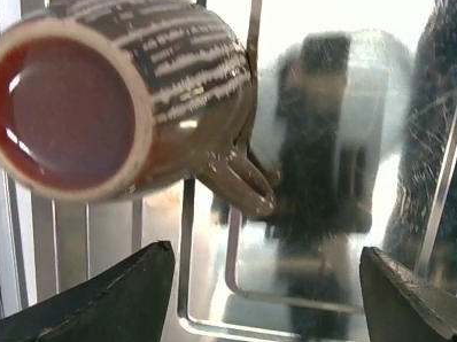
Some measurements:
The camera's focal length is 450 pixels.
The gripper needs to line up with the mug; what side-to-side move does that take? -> left by 3.1 cm
